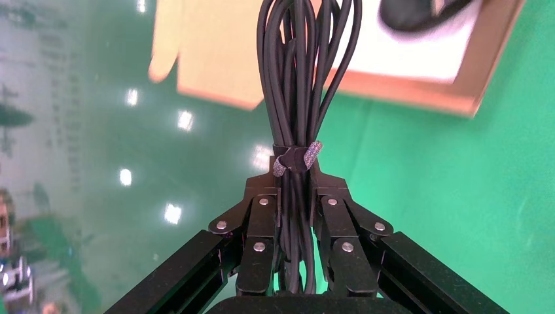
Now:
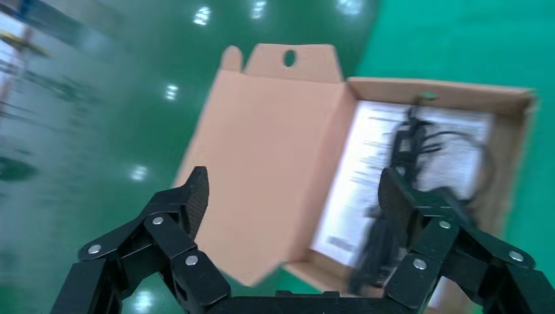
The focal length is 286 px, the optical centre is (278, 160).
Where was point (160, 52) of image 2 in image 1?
out of view
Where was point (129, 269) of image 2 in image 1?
on the gripper
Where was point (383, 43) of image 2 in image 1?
out of view
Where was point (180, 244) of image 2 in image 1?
on the gripper
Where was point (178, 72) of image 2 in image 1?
out of view
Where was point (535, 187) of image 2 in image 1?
out of view
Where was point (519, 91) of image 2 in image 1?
out of view
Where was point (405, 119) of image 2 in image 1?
out of view
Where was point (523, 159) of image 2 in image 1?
out of view
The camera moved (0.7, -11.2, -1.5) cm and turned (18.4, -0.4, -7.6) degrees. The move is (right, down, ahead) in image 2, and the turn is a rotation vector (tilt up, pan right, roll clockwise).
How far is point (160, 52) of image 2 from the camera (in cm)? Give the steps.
Same point in image 1: out of view, so can't triangulate
Depth by eye ≈ 61.1 cm
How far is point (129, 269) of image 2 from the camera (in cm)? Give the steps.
Same point in image 1: it moves with the camera, so can't triangulate
Depth by eye ≈ 10.2 cm
